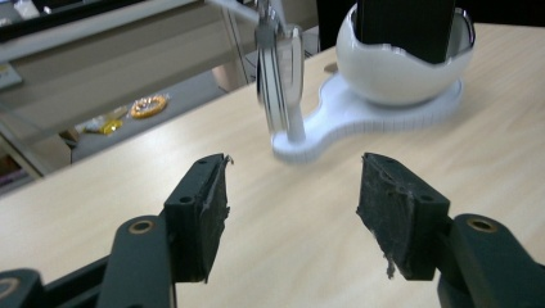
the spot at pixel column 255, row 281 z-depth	0.20 meters
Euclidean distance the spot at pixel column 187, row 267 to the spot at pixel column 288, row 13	1.91 meters
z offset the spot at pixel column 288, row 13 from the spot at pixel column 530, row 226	1.55 meters
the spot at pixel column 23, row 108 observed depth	1.23 meters
